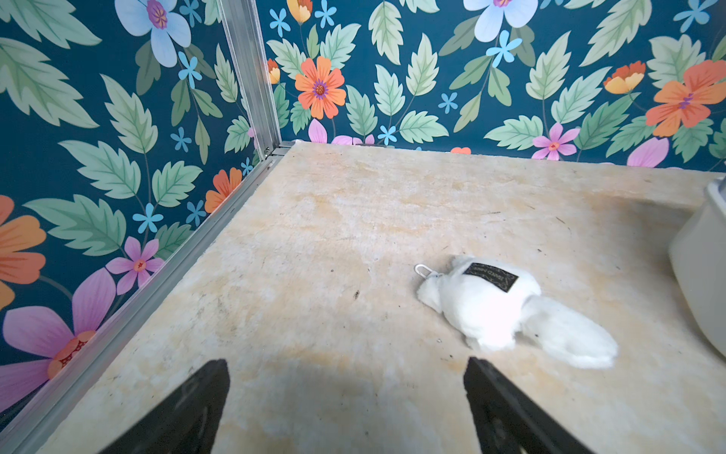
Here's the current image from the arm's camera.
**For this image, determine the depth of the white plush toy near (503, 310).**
16.0 centimetres

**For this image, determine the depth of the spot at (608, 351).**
13.2 centimetres

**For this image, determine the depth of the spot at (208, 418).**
8.0 centimetres

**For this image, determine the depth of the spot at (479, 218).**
28.6 centimetres

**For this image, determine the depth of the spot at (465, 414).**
15.2 centimetres

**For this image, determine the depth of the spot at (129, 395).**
16.8 centimetres

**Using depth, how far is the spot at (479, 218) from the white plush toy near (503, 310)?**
14.8 centimetres

